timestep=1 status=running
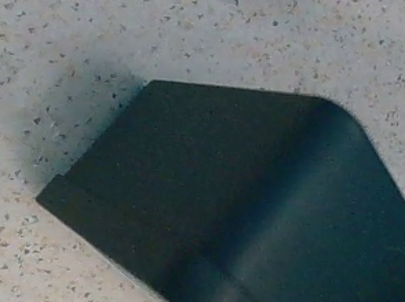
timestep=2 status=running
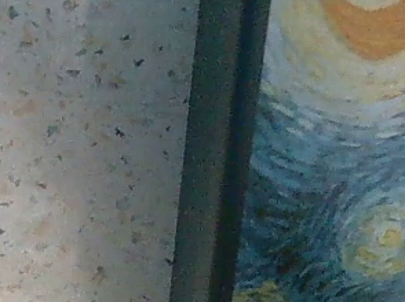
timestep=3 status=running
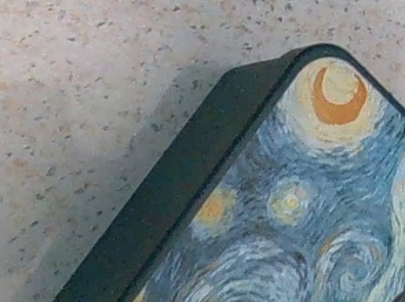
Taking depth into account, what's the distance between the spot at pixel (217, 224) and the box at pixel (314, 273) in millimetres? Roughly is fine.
about 39 mm
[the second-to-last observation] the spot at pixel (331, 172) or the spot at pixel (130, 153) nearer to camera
the spot at pixel (331, 172)
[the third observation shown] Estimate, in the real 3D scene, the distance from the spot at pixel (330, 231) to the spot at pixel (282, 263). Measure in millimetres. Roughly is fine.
about 19 mm
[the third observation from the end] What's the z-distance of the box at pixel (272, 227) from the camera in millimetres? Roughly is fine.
about 146 mm
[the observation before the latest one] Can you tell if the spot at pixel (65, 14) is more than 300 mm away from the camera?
nope
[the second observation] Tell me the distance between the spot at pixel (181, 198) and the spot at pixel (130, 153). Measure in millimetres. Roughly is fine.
about 19 mm
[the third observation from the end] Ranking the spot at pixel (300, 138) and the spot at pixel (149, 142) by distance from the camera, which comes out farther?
the spot at pixel (149, 142)
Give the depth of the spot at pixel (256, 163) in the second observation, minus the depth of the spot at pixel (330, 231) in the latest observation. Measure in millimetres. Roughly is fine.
-98 mm
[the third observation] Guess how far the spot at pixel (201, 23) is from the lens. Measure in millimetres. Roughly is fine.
about 235 mm
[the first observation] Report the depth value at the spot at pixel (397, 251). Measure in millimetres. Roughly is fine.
about 172 mm
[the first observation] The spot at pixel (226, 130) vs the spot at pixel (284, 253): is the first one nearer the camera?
nope
